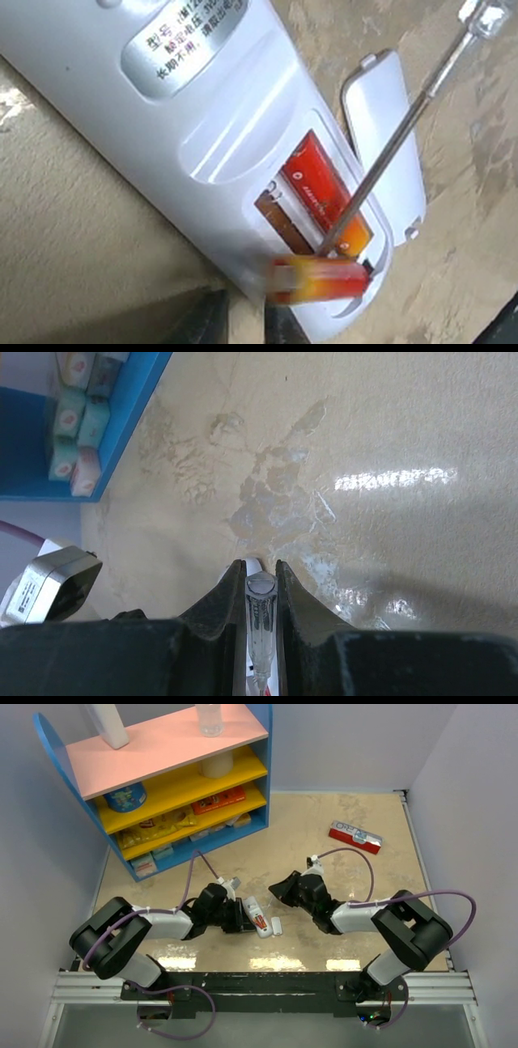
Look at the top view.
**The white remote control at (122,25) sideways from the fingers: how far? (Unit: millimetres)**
left by 15

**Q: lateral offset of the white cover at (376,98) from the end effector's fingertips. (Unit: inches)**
right by 1.5

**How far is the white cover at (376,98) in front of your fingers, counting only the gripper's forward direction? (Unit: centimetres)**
5.8

